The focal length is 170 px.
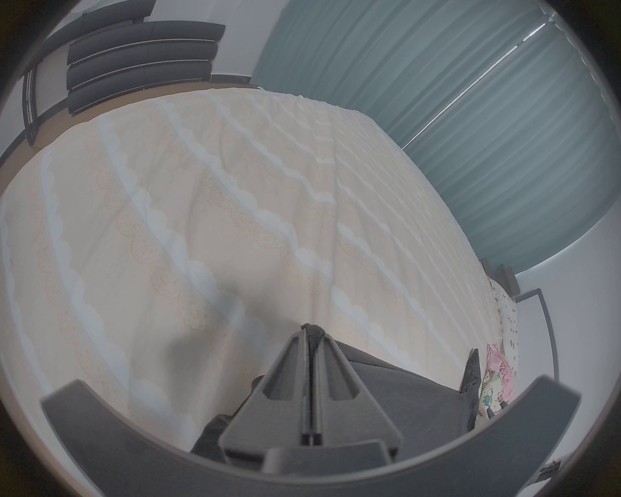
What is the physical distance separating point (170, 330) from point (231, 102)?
1.026ft

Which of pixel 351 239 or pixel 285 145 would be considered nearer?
pixel 351 239

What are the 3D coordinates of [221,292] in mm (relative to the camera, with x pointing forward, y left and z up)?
(104, 60, -30)

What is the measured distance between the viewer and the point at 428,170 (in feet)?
3.525

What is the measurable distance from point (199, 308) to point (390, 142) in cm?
99.3

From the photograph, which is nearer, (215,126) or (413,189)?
(215,126)

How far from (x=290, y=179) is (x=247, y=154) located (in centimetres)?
6.0

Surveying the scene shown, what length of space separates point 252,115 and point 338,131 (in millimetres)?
240

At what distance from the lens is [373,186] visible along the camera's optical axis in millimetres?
309

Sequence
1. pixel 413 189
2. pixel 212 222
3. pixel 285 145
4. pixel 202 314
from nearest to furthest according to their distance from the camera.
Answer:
pixel 202 314
pixel 212 222
pixel 285 145
pixel 413 189

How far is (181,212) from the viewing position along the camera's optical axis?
11.1cm

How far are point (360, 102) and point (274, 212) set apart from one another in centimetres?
153.2

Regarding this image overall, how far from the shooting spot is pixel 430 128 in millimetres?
892

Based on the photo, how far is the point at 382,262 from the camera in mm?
209

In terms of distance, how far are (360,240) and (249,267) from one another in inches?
5.40

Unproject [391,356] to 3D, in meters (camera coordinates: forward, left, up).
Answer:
(0.152, -0.088, -0.117)

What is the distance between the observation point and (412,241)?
290 millimetres

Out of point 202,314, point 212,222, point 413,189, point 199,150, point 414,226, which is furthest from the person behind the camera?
point 413,189

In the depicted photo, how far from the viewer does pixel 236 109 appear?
202 millimetres

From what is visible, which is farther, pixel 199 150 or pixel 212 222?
pixel 199 150

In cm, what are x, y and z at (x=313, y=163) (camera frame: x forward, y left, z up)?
(23.3, -0.5, 12.6)

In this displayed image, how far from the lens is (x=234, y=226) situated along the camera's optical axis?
0.429 ft

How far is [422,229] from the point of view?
14.00 inches
